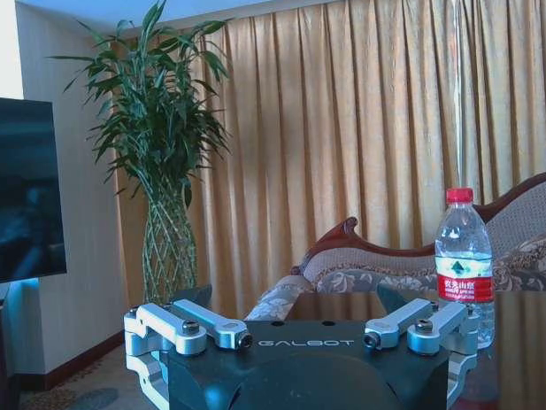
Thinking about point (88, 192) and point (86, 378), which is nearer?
point (86, 378)

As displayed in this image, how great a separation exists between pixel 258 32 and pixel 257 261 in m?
1.639

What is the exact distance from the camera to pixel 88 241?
2404 millimetres

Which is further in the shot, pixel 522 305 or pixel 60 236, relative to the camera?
pixel 60 236

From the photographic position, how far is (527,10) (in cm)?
214.0

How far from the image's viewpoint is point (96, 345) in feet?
7.841

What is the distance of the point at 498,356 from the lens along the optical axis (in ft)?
1.374

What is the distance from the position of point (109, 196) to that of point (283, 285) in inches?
66.25

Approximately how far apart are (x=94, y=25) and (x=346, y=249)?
7.150 feet

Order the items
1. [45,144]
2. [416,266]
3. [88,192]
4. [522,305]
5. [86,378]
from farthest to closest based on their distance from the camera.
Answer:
[88,192] → [86,378] → [45,144] → [416,266] → [522,305]

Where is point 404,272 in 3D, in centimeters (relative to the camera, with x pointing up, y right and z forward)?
(-31.7, 62.2, 162.9)

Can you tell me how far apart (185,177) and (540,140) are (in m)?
2.163

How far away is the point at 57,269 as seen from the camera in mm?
1864

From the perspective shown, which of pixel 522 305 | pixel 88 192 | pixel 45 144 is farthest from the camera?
pixel 88 192

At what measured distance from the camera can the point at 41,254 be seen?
1828 mm

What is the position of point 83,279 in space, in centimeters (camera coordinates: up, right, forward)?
(-49.9, -127.1, 233.7)

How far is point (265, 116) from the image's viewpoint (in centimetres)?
249.0

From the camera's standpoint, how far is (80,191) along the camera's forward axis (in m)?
2.367

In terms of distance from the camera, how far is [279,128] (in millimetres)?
2474

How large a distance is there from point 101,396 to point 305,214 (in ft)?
5.366

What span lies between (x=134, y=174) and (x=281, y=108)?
110.7 centimetres

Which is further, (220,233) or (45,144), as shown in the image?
(220,233)

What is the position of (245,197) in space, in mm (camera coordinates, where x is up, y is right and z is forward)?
(58, -198, 2539)
